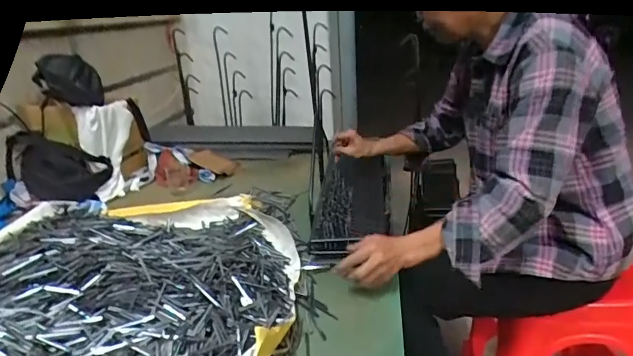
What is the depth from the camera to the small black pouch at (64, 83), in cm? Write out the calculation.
Edge pixels: (31, 80), (101, 80)
Physical size across the line of sight: about 19.4 cm
Size in pixels = 101 - 31 = 70 px
Focal length: about 450 px
Depth = focal length * physical size / size in pixels = 450 * 19.4 / 70 = 124.7 cm
